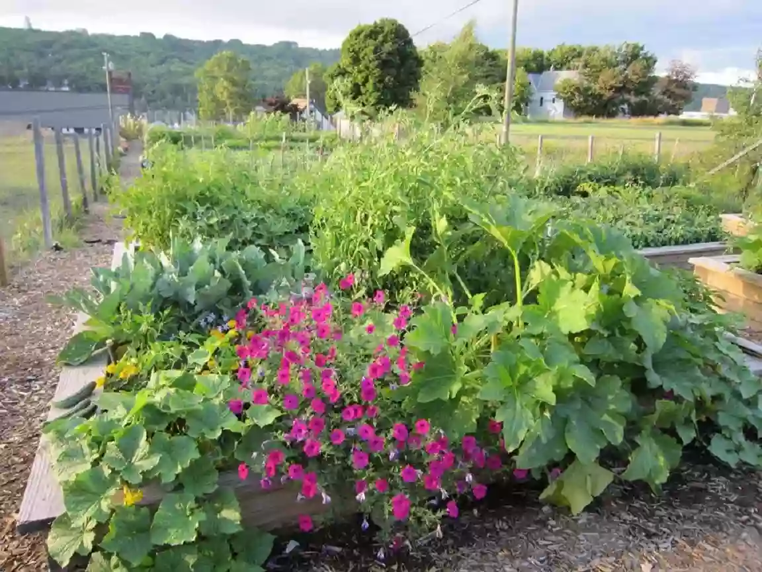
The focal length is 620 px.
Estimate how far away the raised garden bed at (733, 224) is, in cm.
534.4
